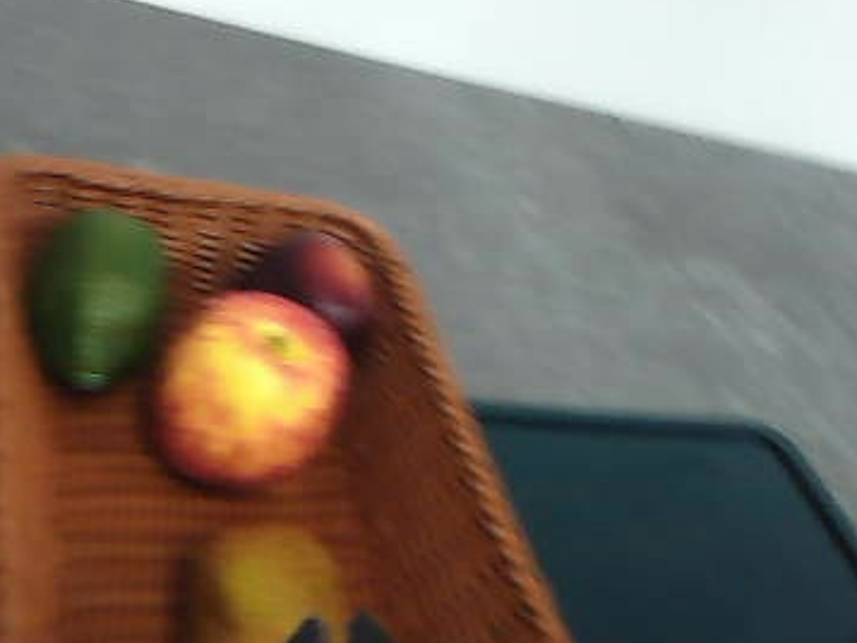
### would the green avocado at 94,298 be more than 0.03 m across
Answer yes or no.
yes

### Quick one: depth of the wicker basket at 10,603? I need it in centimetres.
about 30.7 cm

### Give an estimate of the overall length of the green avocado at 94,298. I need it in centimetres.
about 7.5 cm

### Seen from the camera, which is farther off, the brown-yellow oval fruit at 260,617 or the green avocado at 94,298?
the green avocado

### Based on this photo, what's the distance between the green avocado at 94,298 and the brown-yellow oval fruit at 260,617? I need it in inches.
about 5.6 in

